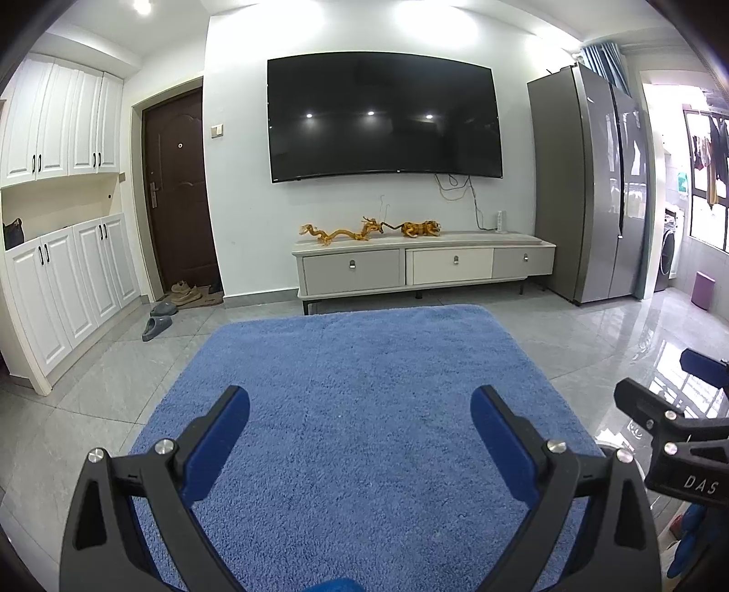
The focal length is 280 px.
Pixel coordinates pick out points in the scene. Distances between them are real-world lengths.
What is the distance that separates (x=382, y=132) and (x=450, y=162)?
1.628ft

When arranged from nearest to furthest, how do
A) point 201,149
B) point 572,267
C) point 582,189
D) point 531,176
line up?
point 582,189
point 572,267
point 531,176
point 201,149

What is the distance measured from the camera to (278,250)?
1.797 metres

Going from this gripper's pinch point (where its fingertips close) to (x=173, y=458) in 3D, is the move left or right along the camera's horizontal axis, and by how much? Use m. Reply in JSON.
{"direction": "left", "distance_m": 0.054}

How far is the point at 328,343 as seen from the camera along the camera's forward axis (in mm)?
487

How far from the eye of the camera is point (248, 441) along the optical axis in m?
0.289

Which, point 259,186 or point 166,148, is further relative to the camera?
point 166,148

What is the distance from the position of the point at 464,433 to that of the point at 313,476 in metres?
0.172

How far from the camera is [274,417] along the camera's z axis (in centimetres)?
32.9

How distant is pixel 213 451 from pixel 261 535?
0.196m

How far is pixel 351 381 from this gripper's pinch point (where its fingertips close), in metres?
0.270

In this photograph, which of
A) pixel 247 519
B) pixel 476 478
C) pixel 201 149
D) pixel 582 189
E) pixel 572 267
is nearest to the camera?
pixel 247 519

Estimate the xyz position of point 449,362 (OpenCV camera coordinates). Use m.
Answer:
(0.137, 0.085, 0.410)

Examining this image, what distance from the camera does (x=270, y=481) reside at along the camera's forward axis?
239 millimetres

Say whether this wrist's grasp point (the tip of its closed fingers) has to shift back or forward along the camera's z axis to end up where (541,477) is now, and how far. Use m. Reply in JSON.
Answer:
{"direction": "back", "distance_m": 0.076}

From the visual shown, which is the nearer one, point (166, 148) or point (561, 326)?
point (561, 326)

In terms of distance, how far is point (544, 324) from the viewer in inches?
54.95

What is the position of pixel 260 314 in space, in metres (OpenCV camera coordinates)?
(-0.663, 0.049, 1.775)

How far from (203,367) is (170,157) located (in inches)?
102.20

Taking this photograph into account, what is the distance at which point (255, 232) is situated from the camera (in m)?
1.731

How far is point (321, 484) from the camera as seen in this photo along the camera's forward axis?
0.780ft

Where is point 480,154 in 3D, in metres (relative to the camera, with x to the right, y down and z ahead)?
(0.827, -1.055, 1.602)

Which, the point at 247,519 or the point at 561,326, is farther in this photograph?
the point at 561,326

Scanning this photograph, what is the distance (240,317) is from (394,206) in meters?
1.257

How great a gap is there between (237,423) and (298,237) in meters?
1.790

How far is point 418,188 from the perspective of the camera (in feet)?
5.669

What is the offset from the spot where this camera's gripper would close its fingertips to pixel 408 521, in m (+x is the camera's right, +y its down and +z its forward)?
(0.043, 0.156, 0.063)
